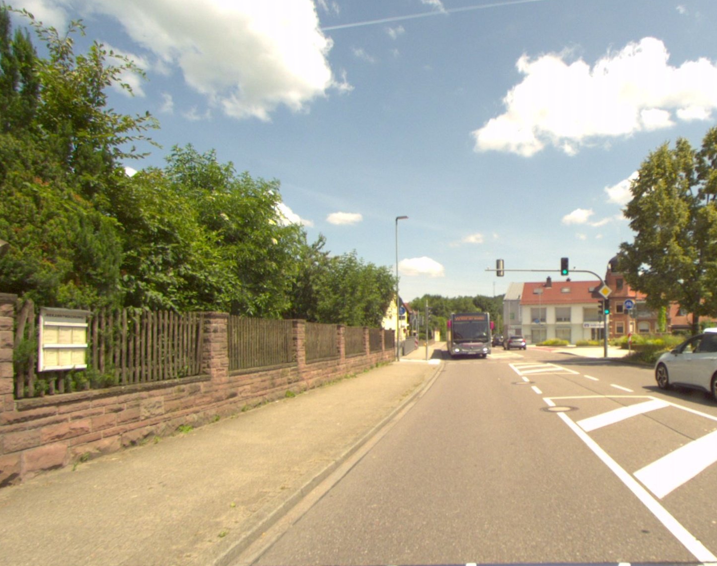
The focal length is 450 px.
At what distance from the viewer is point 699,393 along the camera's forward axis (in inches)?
328

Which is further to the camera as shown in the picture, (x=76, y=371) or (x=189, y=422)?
(x=189, y=422)

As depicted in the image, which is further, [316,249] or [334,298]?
[316,249]

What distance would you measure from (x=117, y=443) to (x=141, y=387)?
1.43m

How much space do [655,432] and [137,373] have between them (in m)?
7.81

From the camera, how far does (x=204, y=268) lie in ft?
30.1

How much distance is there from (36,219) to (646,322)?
65580 mm

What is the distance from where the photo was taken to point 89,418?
605 cm

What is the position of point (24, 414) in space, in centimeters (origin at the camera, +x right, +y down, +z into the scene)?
(-327, 141, 554)

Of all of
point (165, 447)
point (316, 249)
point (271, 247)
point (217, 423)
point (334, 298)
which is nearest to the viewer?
point (165, 447)

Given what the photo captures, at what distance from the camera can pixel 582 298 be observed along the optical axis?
5817 centimetres

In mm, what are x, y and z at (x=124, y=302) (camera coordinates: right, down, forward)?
(-2830, 317, 6785)

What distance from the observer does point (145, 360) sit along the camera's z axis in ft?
25.4

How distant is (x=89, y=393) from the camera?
20.4 ft

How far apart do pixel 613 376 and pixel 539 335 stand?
160 ft

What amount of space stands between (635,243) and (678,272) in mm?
4860

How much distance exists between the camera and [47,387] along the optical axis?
5741 millimetres

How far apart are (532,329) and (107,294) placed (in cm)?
6179

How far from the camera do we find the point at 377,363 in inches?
805

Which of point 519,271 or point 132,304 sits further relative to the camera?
point 519,271

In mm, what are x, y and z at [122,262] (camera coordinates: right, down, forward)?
(-2965, -203, 7130)

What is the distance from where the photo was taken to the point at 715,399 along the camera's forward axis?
7.72m

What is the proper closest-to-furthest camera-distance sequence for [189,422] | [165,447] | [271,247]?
1. [165,447]
2. [189,422]
3. [271,247]
